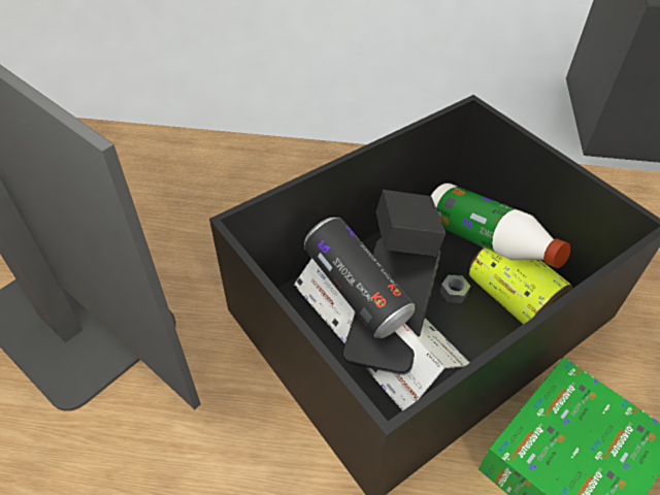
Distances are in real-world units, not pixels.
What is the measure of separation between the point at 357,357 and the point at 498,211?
24.1cm

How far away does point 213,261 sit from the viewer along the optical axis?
2.693ft

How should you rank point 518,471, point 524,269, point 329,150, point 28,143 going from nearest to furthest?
point 28,143
point 518,471
point 524,269
point 329,150

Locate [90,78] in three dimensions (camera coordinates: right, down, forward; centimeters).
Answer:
(-90.6, -63.7, 223.8)

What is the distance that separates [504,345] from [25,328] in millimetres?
571

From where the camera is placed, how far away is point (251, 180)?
0.93m

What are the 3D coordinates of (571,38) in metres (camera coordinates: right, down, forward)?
(1.007, -0.869, 2.466)

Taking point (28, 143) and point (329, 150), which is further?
point (329, 150)

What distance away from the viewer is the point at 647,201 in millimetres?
908

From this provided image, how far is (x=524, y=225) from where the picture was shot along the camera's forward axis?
2.212 ft

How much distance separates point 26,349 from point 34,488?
172mm

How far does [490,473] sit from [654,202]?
533mm

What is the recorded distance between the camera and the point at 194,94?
217.8 centimetres

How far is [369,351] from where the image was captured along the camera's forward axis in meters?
0.64

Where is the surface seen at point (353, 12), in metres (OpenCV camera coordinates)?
(0.102, -1.027, 2.593)

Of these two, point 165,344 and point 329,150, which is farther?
point 329,150

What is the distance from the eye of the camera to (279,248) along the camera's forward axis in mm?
736

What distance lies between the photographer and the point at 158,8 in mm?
2600

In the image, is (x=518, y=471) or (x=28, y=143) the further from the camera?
(x=518, y=471)

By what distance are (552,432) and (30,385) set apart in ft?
1.92

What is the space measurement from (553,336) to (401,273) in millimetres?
174

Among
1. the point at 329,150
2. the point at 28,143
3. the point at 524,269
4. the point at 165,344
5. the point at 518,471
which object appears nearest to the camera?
the point at 28,143

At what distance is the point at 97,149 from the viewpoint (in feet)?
1.09
